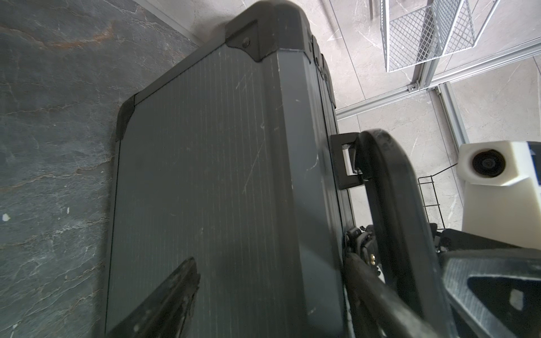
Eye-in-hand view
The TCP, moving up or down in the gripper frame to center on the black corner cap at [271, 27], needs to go 10.5 cm up.
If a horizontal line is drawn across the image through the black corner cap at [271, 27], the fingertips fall below it.
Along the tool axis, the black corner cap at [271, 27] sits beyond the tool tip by 7.6 cm.
